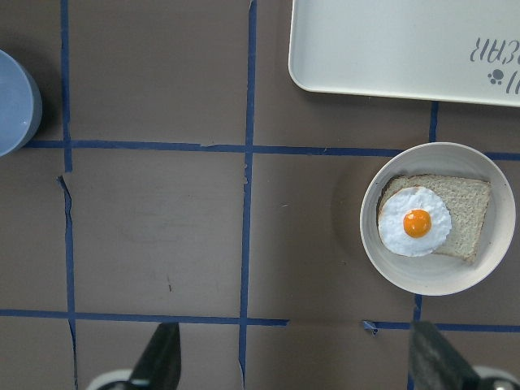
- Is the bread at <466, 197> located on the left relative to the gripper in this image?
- No.
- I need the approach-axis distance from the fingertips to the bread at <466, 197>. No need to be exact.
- 33 centimetres.
